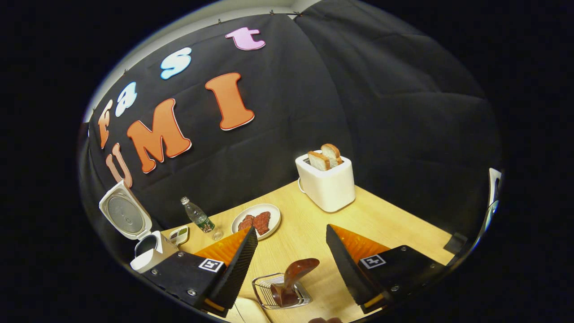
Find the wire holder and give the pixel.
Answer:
(278, 294)

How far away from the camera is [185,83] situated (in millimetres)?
428

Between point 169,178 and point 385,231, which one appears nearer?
point 385,231

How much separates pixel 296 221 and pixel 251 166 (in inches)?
14.68

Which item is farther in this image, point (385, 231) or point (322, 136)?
point (322, 136)

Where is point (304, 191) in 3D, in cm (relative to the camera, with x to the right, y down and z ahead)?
(5.9, 12.0, 55.2)

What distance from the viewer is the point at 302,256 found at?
11.18 inches

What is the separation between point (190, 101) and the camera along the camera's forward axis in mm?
472

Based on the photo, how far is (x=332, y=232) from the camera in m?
0.13

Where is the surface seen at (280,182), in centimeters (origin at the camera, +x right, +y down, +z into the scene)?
(-4.3, 10.4, 74.1)

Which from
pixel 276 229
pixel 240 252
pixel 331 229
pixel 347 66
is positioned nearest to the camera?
pixel 240 252

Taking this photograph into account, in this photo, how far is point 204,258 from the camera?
65 millimetres

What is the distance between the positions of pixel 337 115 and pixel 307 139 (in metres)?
0.23

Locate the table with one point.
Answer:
(380, 224)

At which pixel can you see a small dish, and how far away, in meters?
(179,234), 0.495 meters

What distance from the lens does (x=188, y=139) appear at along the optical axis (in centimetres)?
52.3

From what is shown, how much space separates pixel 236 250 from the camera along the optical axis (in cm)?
9.0

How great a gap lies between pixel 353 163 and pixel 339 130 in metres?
0.24

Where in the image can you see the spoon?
(291, 278)

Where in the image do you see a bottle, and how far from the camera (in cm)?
[197, 218], 38.9 cm

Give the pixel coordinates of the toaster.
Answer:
(324, 186)

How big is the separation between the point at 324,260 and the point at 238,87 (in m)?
0.77

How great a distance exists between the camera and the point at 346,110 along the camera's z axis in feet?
2.22
